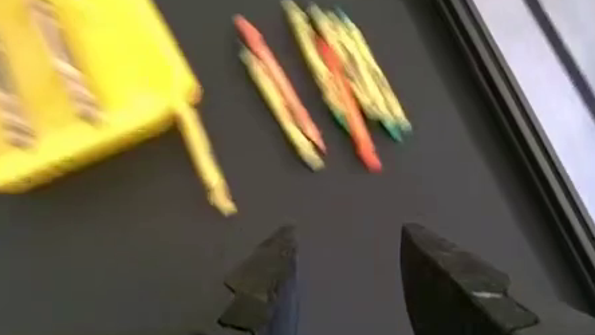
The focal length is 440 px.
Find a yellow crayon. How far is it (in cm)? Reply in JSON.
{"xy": [302, 144], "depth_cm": 26.9}
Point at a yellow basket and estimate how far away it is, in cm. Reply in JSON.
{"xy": [36, 75], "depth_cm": 24.1}
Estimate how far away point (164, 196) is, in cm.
24.5
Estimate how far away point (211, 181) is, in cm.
25.1
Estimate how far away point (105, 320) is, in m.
0.221
